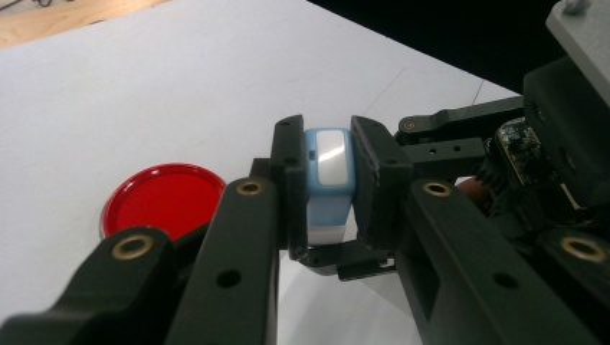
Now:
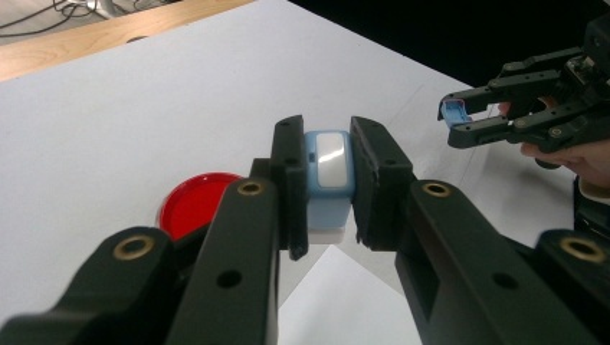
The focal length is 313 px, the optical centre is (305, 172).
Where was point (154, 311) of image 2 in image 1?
on the gripper
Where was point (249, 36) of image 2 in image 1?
[221, 18]
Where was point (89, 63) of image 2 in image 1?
[39, 48]
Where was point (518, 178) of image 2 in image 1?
hidden
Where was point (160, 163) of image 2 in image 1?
[113, 154]
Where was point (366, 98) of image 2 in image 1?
[345, 81]
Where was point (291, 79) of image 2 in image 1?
[264, 63]
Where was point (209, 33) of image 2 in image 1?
[177, 16]
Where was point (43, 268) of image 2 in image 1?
out of view
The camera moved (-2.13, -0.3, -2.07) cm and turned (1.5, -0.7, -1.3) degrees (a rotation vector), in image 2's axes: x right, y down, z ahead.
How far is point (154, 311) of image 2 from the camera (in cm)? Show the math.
Match in image 1: it moves with the camera, so can't triangulate
Depth ≈ 5.5 cm
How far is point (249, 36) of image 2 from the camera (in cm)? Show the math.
Match in image 1: (221, 18)
Lens distortion: small
Without the rotation = (221, 18) rotated by (-1.5, 0.7, 1.3) degrees = (229, 27)
Disparity in x = 229 − 249 = -20 px
Pixels from centre = 229 − 305 = -76 px
Depth = (focal length × move right − pixels from centre × move ahead) ÷ disparity = (313 × (-2.13) − (-76) × (-2.07)) ÷ (-20) = (-666.69 − 157.32) ÷ (-20) = -824.01 ÷ (-20) = 41.2 cm
